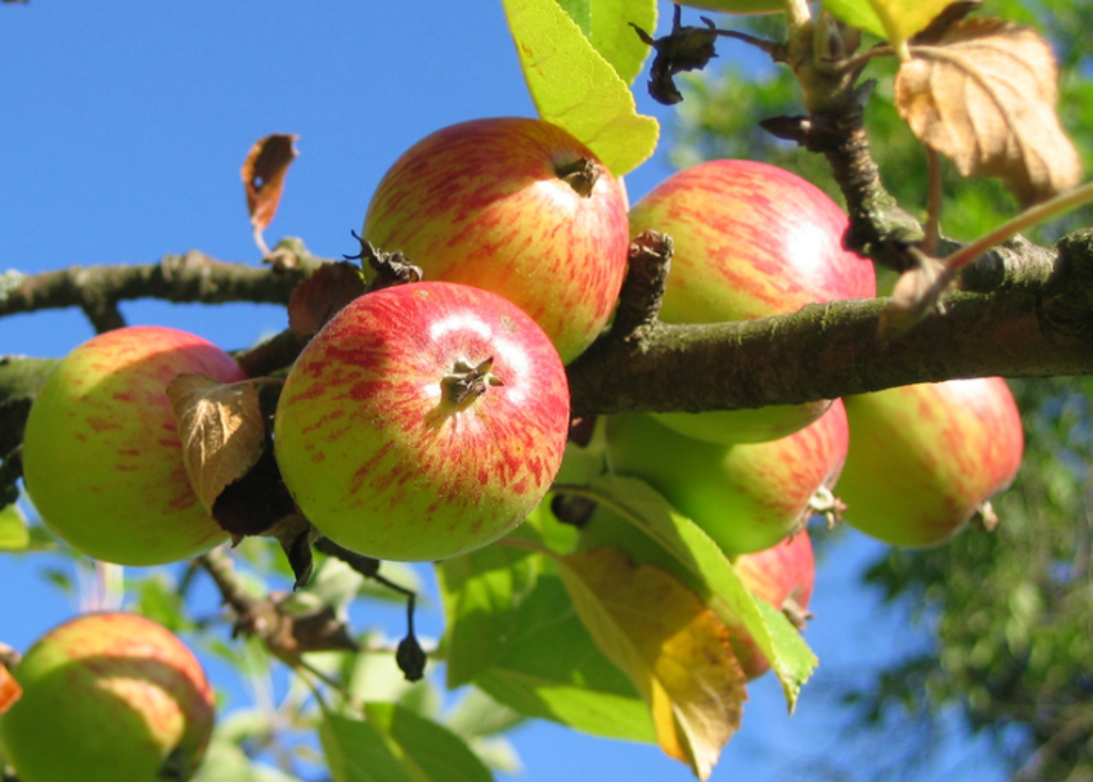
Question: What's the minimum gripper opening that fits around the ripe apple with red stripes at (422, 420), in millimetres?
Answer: About 64 mm, judging by the image.

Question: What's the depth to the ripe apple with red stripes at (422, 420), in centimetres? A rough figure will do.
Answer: 33 cm, roughly.

